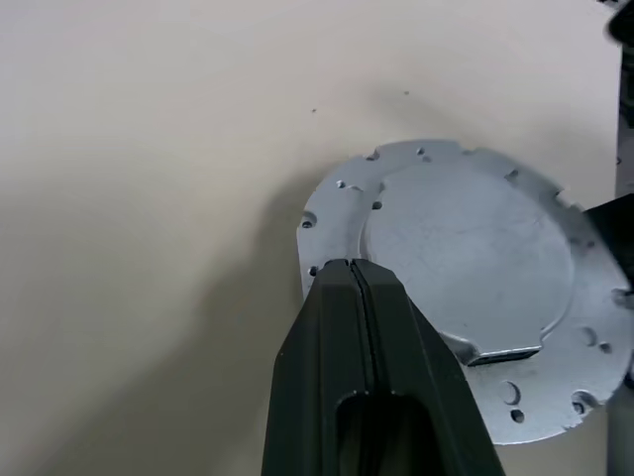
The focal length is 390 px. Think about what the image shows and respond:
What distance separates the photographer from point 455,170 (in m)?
0.125

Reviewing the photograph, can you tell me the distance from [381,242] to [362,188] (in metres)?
0.021

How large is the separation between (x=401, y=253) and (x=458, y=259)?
0.053 ft

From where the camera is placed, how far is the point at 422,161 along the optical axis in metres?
0.128

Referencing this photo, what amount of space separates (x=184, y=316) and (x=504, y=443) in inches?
3.36

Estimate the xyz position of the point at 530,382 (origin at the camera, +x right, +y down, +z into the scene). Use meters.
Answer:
(0.053, 0.035, 0.094)

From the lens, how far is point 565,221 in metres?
0.122

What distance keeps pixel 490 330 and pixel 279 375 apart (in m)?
0.062

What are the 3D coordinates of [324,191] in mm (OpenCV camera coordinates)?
(3, -15, 121)

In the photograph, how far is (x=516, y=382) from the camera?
9.4 cm

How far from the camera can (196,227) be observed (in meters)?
0.122

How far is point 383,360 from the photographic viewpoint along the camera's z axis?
6.0cm

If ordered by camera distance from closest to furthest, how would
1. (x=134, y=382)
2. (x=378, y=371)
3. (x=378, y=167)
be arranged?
1. (x=378, y=371)
2. (x=134, y=382)
3. (x=378, y=167)

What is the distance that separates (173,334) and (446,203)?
87 millimetres

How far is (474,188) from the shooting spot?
122mm

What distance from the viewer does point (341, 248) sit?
0.357 feet

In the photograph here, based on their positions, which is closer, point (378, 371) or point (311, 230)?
point (378, 371)

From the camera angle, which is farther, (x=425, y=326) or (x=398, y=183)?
(x=398, y=183)

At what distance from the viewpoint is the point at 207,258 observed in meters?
0.118

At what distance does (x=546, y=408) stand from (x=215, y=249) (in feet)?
0.322

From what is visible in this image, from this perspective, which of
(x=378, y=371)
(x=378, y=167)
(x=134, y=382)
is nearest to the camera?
(x=378, y=371)

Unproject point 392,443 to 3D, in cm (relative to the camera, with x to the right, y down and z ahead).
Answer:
(1.2, 3.1, 5.9)

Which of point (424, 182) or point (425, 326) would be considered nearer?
point (425, 326)
